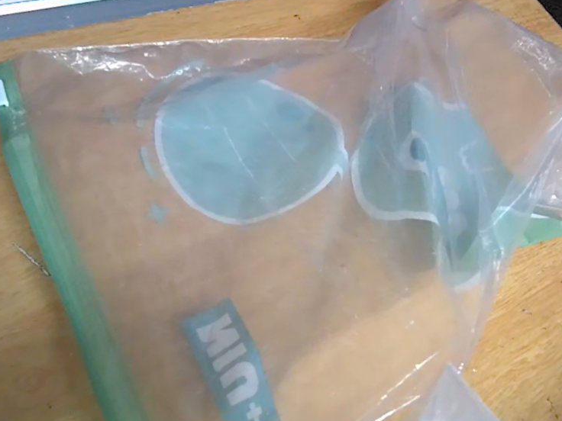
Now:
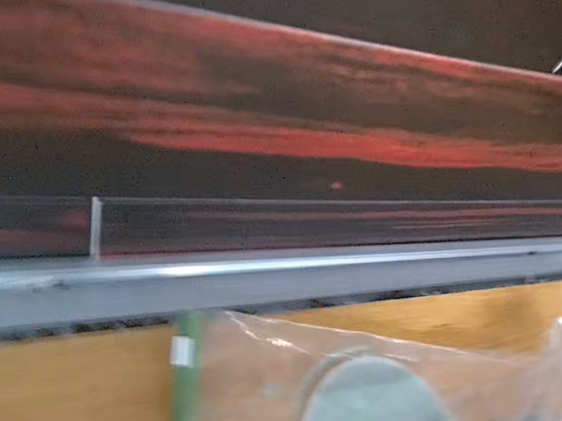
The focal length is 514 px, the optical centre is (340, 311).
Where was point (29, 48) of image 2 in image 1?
out of view
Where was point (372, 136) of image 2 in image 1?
out of view
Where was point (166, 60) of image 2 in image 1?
out of view
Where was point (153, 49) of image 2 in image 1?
out of view
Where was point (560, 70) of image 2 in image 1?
out of view
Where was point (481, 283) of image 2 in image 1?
out of view
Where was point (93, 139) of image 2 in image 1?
out of view
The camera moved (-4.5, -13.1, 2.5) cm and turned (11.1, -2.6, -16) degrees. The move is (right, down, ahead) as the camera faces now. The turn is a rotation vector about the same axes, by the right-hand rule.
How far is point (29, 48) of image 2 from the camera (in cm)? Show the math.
Match in image 1: out of view, so can't triangulate
Depth: about 16.5 cm
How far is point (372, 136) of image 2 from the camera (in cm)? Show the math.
Match in image 1: out of view, so can't triangulate
Depth: about 26.4 cm
